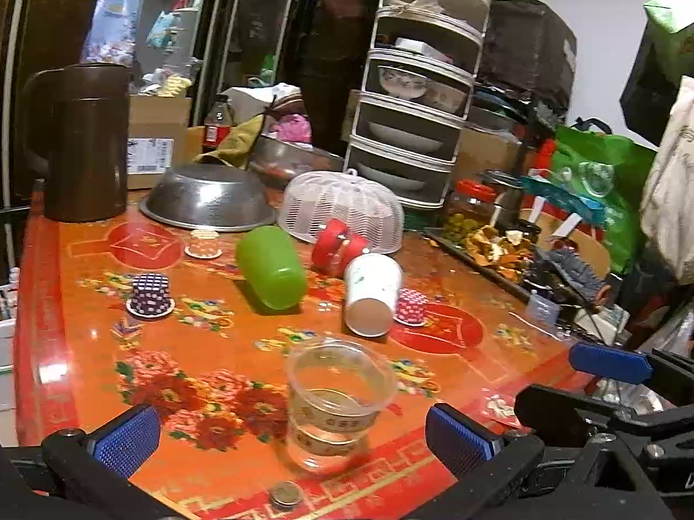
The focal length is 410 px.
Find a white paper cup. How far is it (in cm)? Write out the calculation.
Position in the image: (370, 294)
Opposite edges: (344, 294), (398, 296)
Apparent size = sqrt((398 - 344)**2 + (296 - 294)**2) = 54 px
Real size ~ 5.8 cm
Distance = focal length * real size / apparent size = 410 * 5.8 / 54 = 44.0 cm
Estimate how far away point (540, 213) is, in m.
1.00
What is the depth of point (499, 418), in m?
0.36
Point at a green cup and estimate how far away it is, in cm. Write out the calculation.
Position in the image: (271, 267)
Opposite edges: (253, 229), (292, 308)
Apparent size = sqrt((292 - 253)**2 + (308 - 229)**2) = 88 px
Real size ~ 10.0 cm
Distance = focal length * real size / apparent size = 410 * 10.0 / 88 = 46.6 cm
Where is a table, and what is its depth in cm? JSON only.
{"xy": [70, 340], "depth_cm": 34.4}
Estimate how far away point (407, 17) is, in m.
0.60
